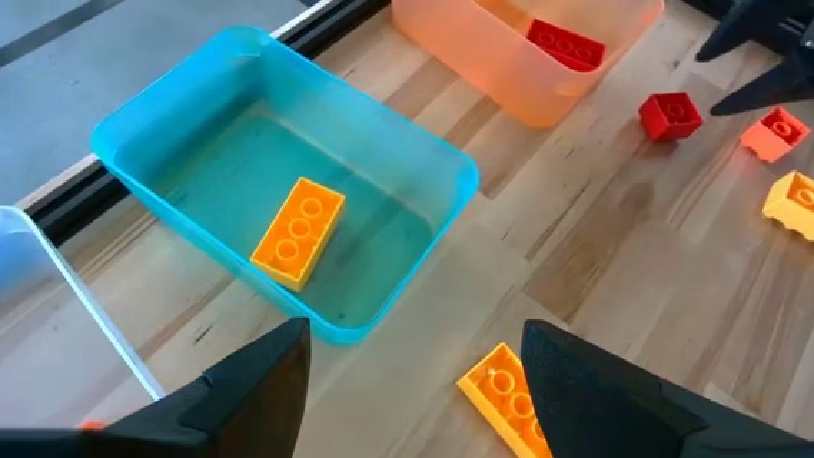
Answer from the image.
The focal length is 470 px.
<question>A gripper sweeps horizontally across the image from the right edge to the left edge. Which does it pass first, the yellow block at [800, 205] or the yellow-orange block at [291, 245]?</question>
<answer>The yellow block</answer>
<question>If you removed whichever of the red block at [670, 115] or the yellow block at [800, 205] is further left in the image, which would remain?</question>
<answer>The yellow block</answer>
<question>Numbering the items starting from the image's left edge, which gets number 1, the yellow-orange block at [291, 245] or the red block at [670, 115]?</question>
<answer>The yellow-orange block</answer>
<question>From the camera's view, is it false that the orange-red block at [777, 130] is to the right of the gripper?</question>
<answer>No</answer>
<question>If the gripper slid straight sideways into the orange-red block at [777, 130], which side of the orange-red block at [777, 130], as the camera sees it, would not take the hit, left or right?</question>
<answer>Right</answer>
